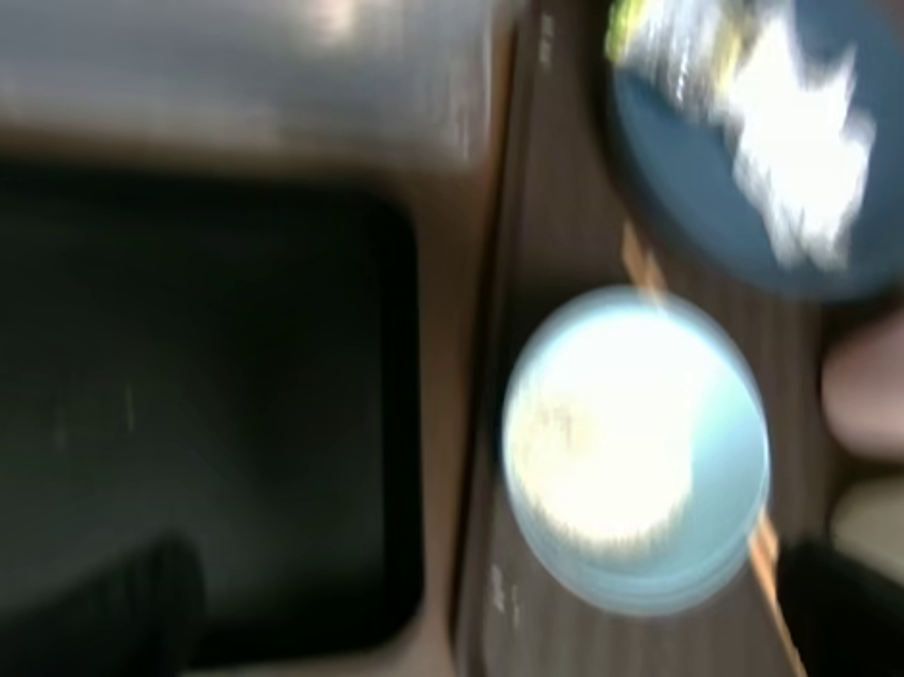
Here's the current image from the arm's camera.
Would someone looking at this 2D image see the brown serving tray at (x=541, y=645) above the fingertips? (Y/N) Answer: N
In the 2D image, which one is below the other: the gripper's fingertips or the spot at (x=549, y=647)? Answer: The spot at (x=549, y=647)
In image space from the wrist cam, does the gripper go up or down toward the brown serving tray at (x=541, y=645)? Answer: Down
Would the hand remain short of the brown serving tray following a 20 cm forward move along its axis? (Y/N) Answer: N
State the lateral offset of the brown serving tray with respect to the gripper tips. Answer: 2.4 cm right
